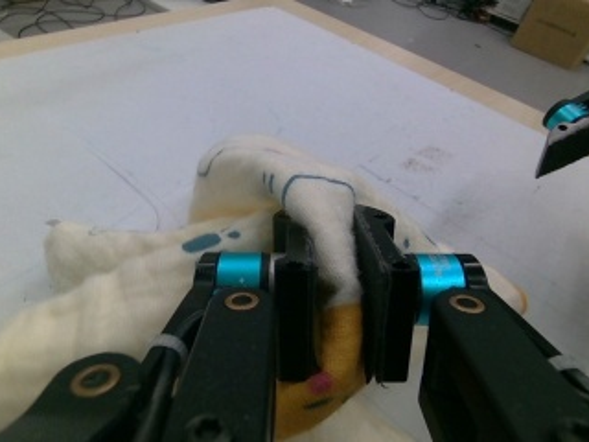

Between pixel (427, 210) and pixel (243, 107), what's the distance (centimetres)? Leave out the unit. 16.6
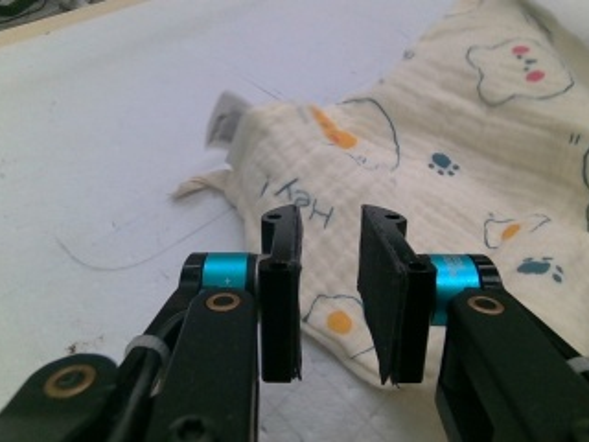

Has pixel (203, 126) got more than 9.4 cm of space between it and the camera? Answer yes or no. Yes
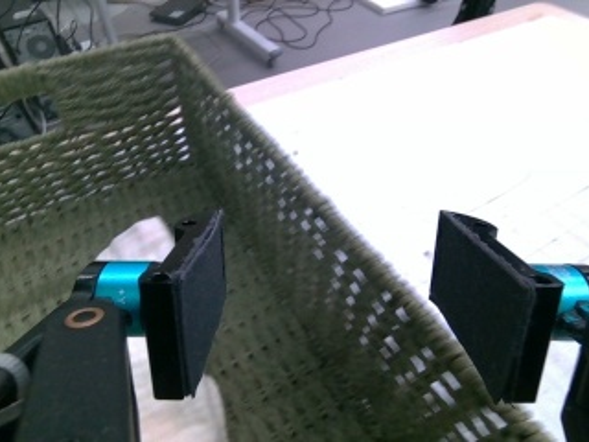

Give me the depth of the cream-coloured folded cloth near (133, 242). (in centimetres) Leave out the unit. 24.1
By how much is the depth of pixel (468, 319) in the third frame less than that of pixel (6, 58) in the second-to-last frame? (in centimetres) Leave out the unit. 17.7
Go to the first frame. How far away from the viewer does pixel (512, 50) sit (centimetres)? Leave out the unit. 266.3
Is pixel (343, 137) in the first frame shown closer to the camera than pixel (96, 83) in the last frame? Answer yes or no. No
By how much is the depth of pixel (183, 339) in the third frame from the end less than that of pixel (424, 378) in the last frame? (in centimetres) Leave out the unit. 8.5
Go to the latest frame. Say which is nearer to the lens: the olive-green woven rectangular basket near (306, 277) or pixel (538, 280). pixel (538, 280)
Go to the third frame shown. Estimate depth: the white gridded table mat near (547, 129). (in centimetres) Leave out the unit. 42.3
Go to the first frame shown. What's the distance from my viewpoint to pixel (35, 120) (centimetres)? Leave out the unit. 26.1
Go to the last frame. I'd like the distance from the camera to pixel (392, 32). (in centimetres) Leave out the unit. 201.0
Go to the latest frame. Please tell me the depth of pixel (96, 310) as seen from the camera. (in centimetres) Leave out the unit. 6.7
